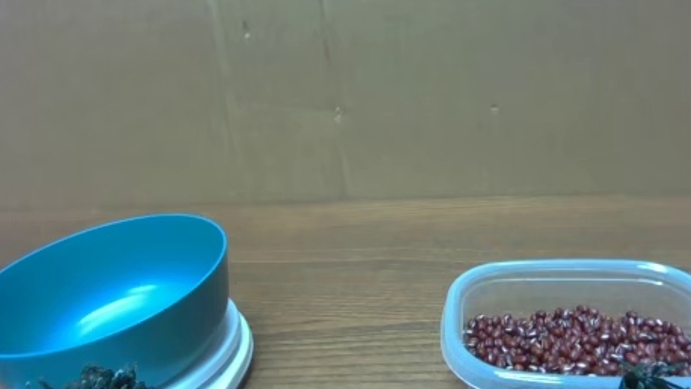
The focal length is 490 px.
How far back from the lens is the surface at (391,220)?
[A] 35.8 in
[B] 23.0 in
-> B
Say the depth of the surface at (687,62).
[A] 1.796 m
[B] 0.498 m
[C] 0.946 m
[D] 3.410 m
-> B
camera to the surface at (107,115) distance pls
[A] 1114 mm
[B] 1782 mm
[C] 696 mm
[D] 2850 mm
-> C
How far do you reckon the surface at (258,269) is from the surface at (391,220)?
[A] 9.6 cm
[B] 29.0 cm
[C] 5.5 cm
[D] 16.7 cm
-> D
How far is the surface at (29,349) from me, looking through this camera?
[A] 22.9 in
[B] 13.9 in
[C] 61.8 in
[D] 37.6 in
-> B
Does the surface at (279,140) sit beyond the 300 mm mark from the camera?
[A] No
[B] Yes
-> B
